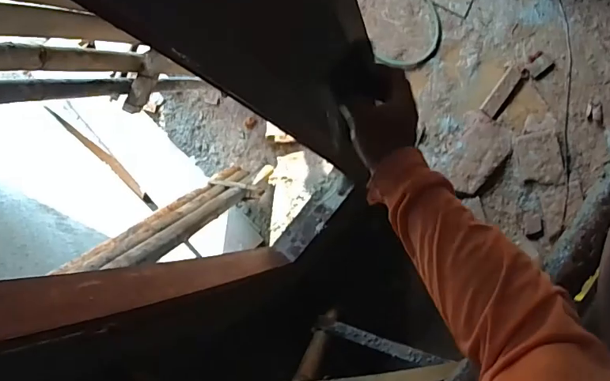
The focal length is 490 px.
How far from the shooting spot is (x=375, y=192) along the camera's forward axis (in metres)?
0.482

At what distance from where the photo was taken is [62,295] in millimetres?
559

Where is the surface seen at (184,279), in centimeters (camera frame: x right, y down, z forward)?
(-22.1, 16.6, 87.7)

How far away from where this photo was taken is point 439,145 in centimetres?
205.6

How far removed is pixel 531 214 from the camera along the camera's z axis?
6.380 feet

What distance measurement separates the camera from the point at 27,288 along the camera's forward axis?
52.3 centimetres

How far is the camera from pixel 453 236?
0.410 m

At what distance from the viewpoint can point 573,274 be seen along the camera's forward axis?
1.674 ft

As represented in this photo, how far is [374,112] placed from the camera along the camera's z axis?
19.37 inches

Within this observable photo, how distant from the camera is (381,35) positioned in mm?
2148
